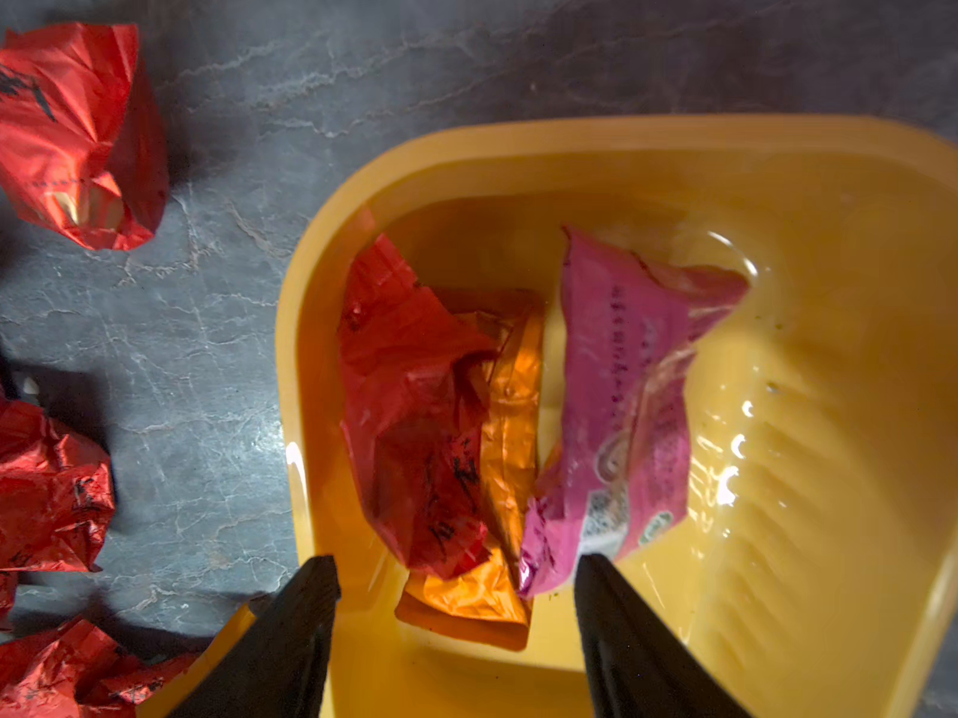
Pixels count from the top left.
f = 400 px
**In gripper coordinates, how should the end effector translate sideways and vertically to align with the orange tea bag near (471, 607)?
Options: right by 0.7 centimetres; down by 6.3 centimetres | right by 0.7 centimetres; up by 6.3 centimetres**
right by 0.7 centimetres; down by 6.3 centimetres

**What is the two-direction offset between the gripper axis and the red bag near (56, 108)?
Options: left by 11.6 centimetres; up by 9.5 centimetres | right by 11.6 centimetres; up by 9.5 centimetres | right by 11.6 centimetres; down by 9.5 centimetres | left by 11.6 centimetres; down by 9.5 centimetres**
left by 11.6 centimetres; up by 9.5 centimetres

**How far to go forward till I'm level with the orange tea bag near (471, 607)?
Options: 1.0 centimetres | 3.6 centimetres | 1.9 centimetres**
3.6 centimetres

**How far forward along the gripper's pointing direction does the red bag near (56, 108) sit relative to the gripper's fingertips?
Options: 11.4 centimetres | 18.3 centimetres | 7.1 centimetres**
7.1 centimetres

